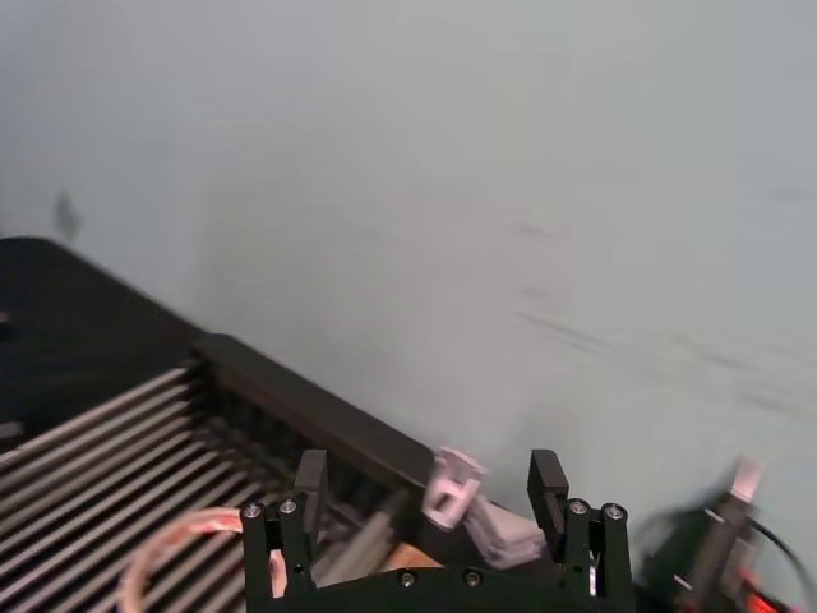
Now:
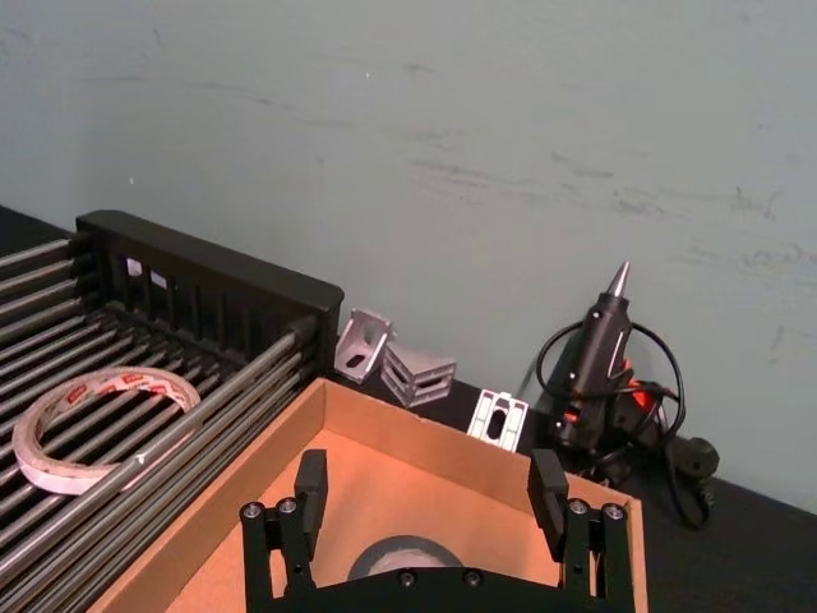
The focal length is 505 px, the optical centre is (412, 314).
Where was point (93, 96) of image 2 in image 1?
[216, 208]
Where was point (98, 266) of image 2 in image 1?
[207, 389]
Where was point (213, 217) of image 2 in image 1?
[313, 330]
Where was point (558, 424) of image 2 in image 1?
out of view
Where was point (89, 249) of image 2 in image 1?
[200, 375]
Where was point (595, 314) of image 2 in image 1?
[711, 514]
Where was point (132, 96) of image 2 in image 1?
[249, 213]
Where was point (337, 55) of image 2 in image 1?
[447, 205]
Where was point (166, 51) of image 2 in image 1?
[284, 179]
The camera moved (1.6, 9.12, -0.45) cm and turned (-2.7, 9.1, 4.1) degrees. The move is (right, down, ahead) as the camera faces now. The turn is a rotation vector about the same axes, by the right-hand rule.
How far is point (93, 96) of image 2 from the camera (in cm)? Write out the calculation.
Match in image 1: (216, 208)
Lens distortion: small
Without the rotation = (216, 208) rotated by (2.7, -9.1, -4.1) degrees = (105, 192)
Shift in y = 192 − 96 = 96 px
Pixels from centre = 192 − 314 = -122 px
Depth = (focal length × move down − pixels from centre × move ahead) ÷ shift = (505 × 9.12 − (-122) × (-0.45)) ÷ 96 = (4605.6 − 54.9) ÷ 96 = 4550.7 ÷ 96 = 47.4 cm
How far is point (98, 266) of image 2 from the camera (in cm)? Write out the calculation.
Match in image 1: (207, 389)
Lens distortion: small
Without the rotation = (207, 389) rotated by (2.7, -9.1, -4.1) degrees = (114, 388)
Shift in y = 388 − 266 = 122 px
Pixels from centre = 388 − 314 = 74 px
Depth = (focal length × move down − pixels from centre × move ahead) ÷ shift = (505 × 9.12 − 74 × (-0.45)) ÷ 122 = (4605.6 − (-33.3)) ÷ 122 = 4638.9 ÷ 122 = 38.0 cm
